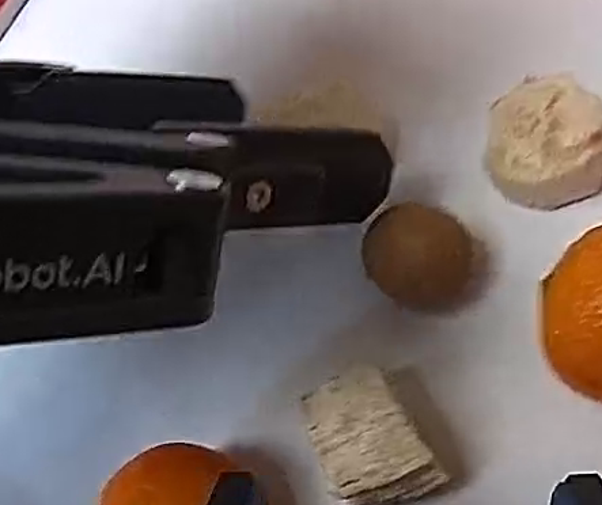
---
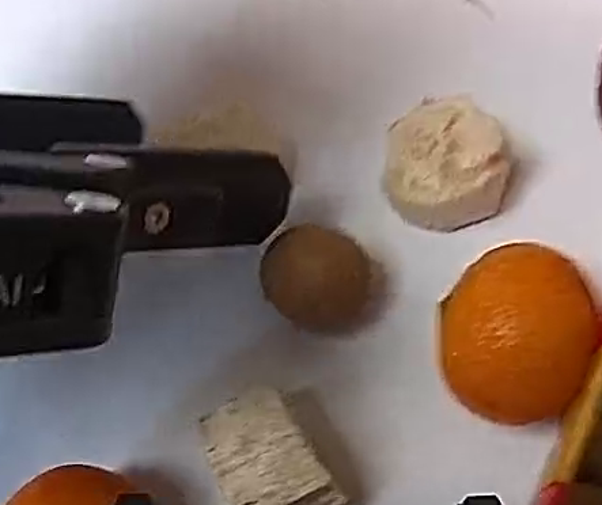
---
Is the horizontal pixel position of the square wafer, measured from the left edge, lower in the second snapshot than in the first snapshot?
yes

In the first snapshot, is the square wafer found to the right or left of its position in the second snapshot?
right

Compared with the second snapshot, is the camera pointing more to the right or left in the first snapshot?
left

